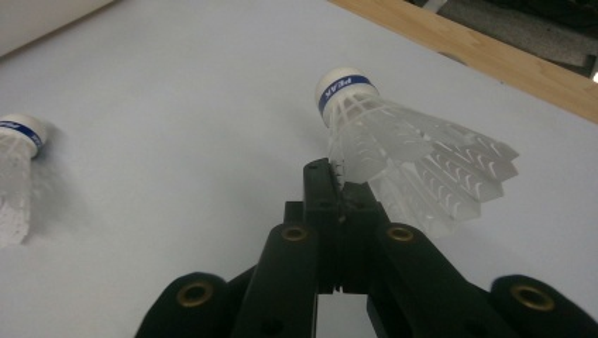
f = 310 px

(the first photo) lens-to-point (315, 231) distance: 2.9 inches
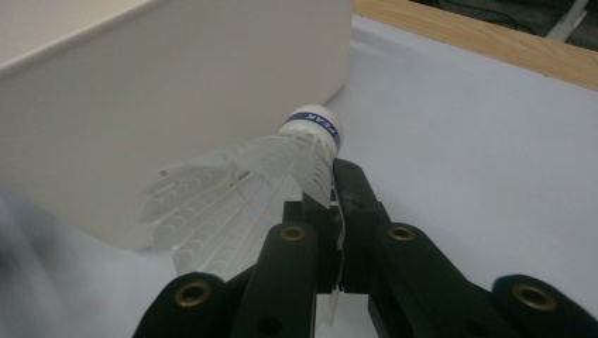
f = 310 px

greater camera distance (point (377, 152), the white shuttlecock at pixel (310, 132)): point (377, 152)
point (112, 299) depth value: 7.8 inches
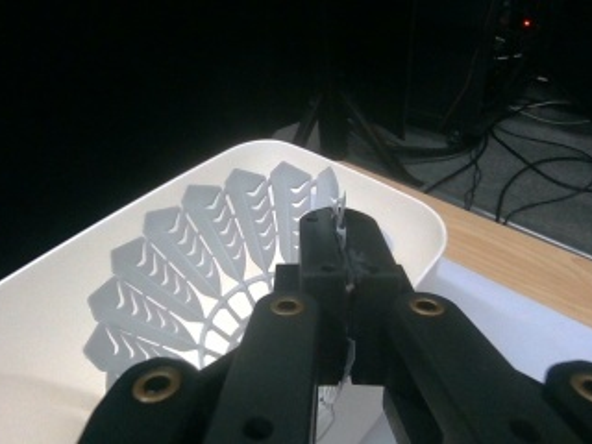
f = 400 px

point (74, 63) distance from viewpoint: 36.2 inches
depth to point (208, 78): 46.4 inches
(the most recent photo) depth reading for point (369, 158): 62.6 inches
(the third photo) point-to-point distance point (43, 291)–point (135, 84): 36.3 inches
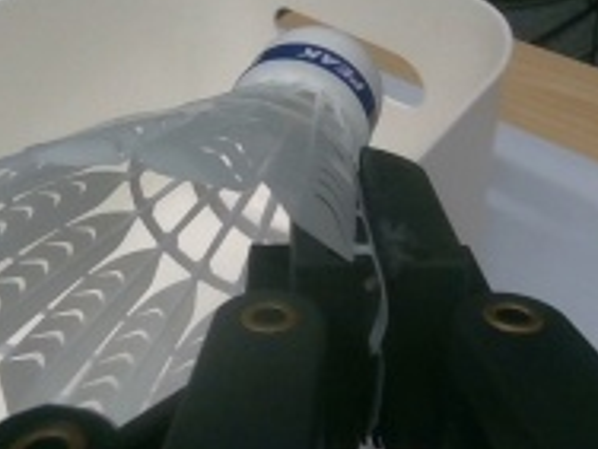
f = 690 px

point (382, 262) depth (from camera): 3.3 inches
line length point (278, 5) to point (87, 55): 3.5 inches
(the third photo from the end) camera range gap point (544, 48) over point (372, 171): 3.7 inches
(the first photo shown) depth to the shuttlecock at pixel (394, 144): 4.2 inches
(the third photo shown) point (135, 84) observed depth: 41.0 inches
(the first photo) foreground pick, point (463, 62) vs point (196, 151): point (196, 151)
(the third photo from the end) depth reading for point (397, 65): 12.1 inches
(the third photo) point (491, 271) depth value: 15.9 inches
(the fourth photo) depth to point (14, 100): 11.3 inches
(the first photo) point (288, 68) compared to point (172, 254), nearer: point (172, 254)
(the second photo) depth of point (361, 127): 10.4 inches
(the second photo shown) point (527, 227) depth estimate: 8.0 inches
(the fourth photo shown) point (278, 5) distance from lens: 11.8 inches
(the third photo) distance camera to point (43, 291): 9.9 inches
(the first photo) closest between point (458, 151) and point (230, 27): point (458, 151)
